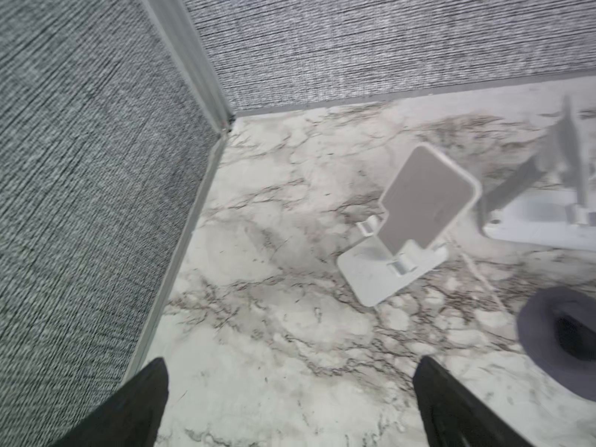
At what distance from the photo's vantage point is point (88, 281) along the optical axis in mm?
302

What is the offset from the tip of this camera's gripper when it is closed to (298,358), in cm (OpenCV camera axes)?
(0.5, 8.3, 17.2)

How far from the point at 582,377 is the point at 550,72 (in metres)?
0.42

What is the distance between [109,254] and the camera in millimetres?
328

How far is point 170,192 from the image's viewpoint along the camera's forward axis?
17.05 inches

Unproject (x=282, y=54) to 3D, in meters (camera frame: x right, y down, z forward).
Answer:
(-0.028, -0.282, 0.451)

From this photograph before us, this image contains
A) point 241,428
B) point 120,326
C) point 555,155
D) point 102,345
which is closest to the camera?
point 555,155

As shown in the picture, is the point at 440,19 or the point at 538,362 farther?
the point at 440,19

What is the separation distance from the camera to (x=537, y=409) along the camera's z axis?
8.24 inches

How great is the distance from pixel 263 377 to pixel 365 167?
289 millimetres

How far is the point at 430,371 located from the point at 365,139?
362 millimetres

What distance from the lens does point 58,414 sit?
10.55 inches

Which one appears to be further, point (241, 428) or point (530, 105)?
point (530, 105)

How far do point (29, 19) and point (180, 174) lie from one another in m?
0.24

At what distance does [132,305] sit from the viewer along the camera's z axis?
1.171ft

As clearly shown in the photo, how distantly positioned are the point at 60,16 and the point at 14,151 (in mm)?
155

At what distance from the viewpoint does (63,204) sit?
0.916 ft

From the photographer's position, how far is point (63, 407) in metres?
0.27

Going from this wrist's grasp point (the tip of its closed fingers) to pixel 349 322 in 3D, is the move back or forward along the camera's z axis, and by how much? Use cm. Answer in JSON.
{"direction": "forward", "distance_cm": 18.0}

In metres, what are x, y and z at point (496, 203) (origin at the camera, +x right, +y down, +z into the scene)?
(0.208, -0.020, 0.272)

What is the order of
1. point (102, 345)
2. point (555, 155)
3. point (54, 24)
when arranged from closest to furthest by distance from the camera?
point (555, 155)
point (54, 24)
point (102, 345)

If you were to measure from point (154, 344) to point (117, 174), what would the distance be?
22.1 cm

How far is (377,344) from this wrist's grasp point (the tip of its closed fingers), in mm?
195

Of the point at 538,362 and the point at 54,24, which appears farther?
the point at 54,24

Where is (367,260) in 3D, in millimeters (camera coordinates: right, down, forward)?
(80, 41, 294)

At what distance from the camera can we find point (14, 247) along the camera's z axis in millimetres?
239

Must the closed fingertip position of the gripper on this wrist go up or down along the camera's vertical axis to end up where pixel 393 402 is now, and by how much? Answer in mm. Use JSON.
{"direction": "down", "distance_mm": 102}
